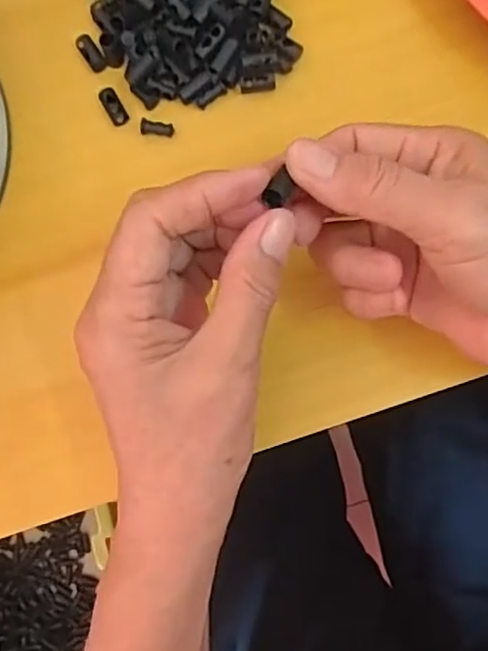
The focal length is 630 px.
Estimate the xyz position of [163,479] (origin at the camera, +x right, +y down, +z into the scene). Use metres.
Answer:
(-0.029, 0.055, 0.221)

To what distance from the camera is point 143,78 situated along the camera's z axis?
0.323 m

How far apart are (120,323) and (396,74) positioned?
21.1 cm

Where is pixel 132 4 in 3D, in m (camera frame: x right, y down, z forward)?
(-0.057, -0.163, 0.326)

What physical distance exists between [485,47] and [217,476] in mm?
259

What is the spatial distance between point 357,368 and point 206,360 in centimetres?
11.8

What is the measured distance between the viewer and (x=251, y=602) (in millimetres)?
400

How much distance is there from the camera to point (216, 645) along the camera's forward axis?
390 mm

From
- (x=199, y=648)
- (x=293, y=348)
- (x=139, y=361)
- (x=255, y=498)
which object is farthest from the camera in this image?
(x=255, y=498)

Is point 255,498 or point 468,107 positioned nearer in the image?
point 468,107

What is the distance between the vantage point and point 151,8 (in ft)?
1.075

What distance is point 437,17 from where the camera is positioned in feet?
1.093

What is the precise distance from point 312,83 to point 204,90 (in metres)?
0.056

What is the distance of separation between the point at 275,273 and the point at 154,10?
18.2 cm

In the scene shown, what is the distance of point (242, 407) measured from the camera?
0.218 meters

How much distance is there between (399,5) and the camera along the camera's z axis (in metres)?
0.335

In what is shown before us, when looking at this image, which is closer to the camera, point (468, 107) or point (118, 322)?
point (118, 322)

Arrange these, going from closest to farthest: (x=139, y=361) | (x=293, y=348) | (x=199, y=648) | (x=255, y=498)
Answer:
(x=139, y=361) < (x=199, y=648) < (x=293, y=348) < (x=255, y=498)

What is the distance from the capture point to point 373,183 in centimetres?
22.2

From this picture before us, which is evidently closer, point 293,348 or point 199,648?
point 199,648

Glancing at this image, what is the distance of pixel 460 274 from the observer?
0.223m

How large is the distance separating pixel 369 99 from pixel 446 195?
133mm

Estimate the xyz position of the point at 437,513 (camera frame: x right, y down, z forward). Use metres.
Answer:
(0.126, 0.123, 0.406)
